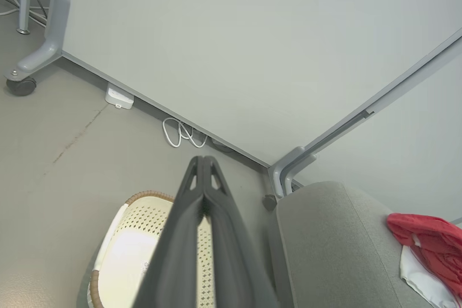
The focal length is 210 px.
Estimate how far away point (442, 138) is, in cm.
78.3
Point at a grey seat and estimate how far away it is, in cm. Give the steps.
Pixel: (335, 248)
Edge pixels: (270, 245), (400, 245)
Apparent size = 400 - 270 = 130 px
True size ≈ 32.8 cm
Depth = focal length * true size / apparent size = 210 * 32.8 / 130 = 53.0 cm
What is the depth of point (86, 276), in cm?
40.7
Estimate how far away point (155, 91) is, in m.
0.735
